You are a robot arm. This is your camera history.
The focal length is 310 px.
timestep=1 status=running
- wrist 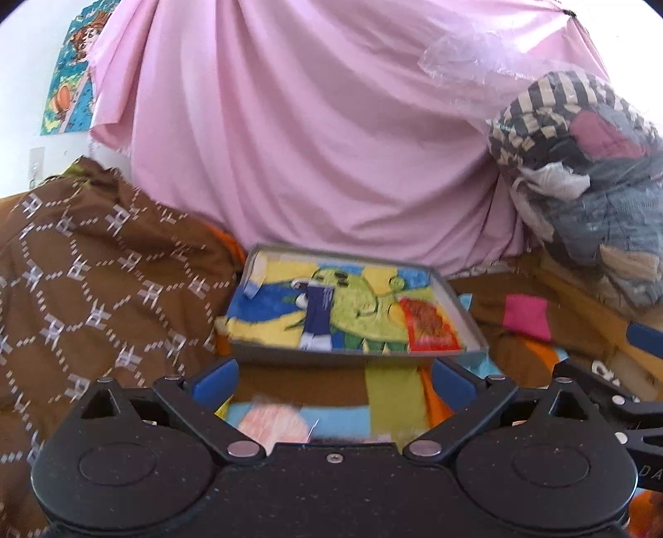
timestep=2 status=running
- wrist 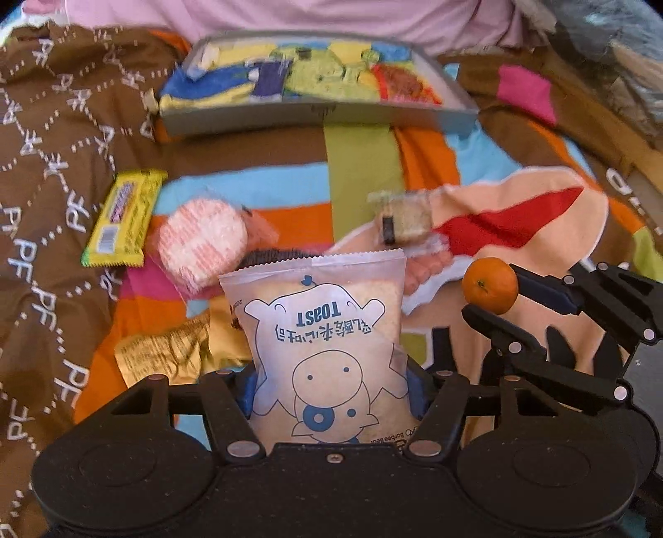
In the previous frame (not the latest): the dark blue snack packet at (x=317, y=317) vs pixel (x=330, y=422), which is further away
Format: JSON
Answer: {"result": "dark blue snack packet at (x=317, y=317)"}
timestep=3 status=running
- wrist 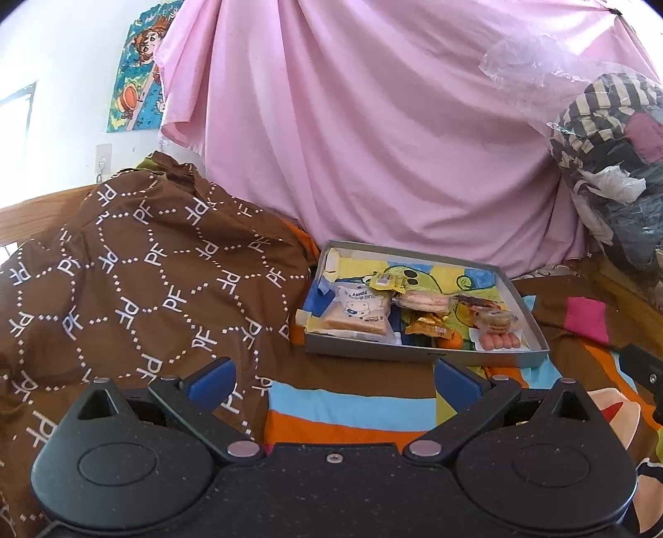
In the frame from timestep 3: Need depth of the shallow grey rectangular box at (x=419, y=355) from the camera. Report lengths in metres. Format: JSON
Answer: {"result_m": 0.370}
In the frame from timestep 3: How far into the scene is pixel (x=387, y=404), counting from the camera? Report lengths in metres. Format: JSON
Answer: {"result_m": 0.337}
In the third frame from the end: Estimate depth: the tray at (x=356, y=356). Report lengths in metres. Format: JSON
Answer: {"result_m": 0.359}
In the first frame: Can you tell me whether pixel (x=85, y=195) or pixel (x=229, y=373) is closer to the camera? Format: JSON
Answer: {"result": "pixel (x=229, y=373)"}
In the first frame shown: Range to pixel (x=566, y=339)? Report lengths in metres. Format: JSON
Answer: {"result_m": 0.405}
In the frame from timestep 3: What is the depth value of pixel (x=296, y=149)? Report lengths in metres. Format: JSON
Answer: {"result_m": 0.516}
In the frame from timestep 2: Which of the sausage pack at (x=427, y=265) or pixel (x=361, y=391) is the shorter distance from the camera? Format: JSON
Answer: {"result": "pixel (x=361, y=391)"}
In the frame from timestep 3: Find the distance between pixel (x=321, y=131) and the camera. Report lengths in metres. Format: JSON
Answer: {"result_m": 0.525}
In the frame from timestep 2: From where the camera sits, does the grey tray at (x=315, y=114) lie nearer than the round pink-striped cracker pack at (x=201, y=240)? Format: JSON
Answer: {"result": false}
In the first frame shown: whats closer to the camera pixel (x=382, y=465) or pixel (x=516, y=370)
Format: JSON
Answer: {"result": "pixel (x=382, y=465)"}
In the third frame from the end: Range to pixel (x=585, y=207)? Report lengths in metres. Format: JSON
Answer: {"result_m": 0.373}
